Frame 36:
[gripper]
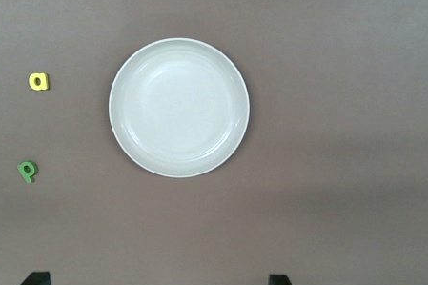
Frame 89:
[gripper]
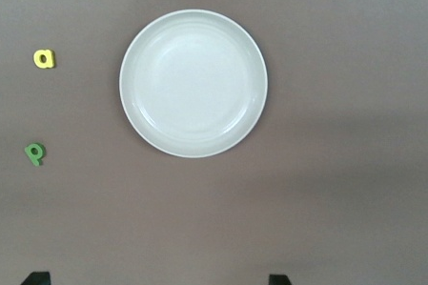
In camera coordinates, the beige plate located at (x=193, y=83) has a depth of five hundred fourteen millimetres.
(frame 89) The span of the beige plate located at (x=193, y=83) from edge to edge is two hundred one millimetres.
